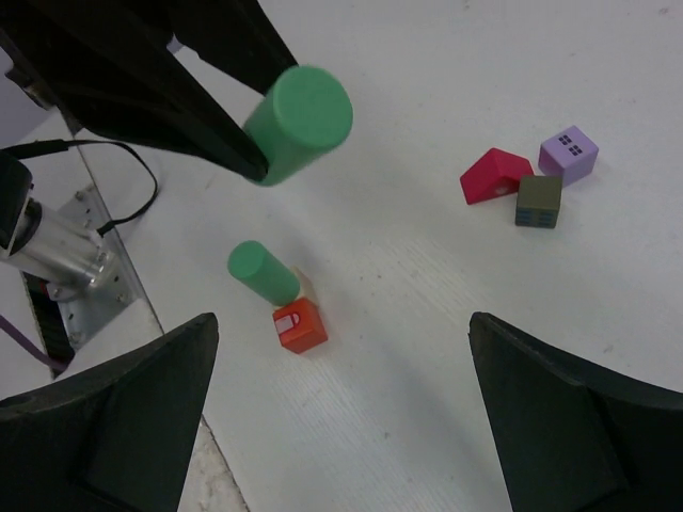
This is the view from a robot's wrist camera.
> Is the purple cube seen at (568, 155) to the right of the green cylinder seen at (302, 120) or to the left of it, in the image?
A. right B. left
A
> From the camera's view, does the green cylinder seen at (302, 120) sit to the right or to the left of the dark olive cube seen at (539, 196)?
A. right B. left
B
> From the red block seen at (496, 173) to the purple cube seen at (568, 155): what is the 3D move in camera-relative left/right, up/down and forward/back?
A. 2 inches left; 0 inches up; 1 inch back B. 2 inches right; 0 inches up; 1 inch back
B
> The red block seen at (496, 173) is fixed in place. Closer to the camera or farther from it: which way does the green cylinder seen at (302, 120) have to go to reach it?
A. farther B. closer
A
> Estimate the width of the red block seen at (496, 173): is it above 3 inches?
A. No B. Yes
A
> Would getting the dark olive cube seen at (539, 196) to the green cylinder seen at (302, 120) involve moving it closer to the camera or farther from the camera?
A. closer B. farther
A
